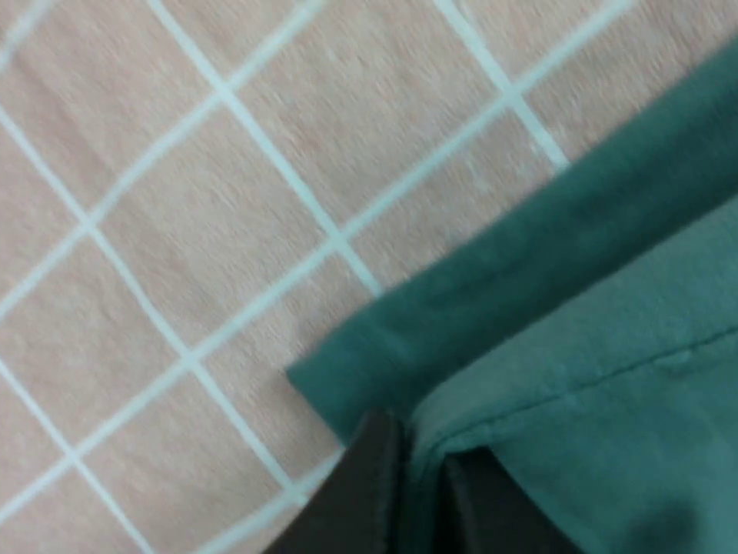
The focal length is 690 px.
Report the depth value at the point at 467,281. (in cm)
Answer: 15.9 cm.
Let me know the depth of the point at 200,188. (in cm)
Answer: 16.8 cm.
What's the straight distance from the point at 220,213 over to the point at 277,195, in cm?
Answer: 1.5 cm.
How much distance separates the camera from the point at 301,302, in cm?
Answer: 16.7 cm.
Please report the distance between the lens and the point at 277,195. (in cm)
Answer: 16.5 cm.
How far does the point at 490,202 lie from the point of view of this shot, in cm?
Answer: 15.1 cm.
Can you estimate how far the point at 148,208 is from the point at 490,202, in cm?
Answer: 8.2 cm.
